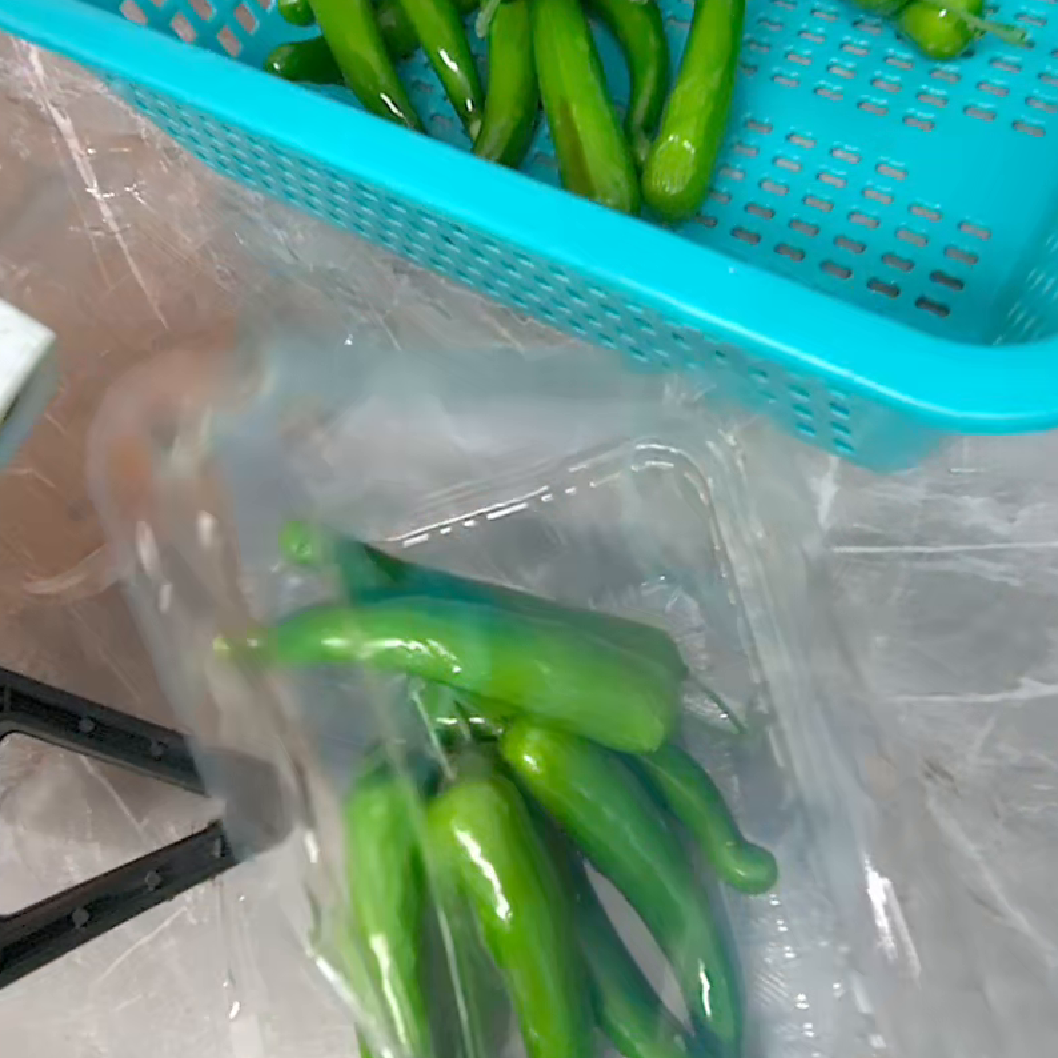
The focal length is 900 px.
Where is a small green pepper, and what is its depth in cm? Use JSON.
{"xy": [570, 774], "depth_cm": 18.7}
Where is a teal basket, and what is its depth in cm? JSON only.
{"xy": [953, 257], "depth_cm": 26.3}
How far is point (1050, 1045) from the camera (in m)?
0.20
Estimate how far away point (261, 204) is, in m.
0.33
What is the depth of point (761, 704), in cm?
24.1
